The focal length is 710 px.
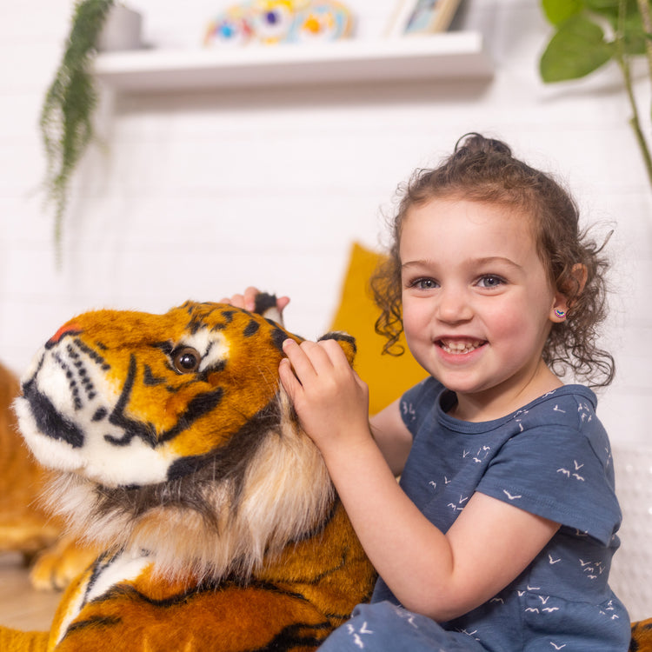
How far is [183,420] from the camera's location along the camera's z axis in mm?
624

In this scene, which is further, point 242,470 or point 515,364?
point 515,364

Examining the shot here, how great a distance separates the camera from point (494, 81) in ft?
5.41

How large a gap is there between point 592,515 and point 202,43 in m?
1.58

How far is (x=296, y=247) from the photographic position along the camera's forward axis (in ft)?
6.02

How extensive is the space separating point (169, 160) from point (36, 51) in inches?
21.7

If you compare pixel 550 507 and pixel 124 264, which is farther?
pixel 124 264

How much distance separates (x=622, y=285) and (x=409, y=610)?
1.05 metres

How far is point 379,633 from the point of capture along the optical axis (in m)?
0.60

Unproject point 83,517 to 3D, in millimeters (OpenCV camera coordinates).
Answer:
(-219, 174, 645)

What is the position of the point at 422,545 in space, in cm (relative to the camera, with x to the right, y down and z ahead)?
(9, 20, 66)

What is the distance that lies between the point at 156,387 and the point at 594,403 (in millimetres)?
481

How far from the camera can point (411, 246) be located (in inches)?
32.2

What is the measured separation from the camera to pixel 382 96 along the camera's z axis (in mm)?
1746

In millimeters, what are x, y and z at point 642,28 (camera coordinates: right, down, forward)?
(642, -603, 1441)

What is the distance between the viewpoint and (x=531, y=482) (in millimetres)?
686

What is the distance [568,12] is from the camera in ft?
4.93

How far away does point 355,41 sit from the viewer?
160cm

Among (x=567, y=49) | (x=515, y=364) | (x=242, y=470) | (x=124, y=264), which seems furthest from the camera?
(x=124, y=264)

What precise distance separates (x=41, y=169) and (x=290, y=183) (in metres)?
0.78

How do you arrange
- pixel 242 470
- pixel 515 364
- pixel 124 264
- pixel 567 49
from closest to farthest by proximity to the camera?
pixel 242 470, pixel 515 364, pixel 567 49, pixel 124 264

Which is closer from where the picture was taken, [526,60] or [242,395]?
[242,395]

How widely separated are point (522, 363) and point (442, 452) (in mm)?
150
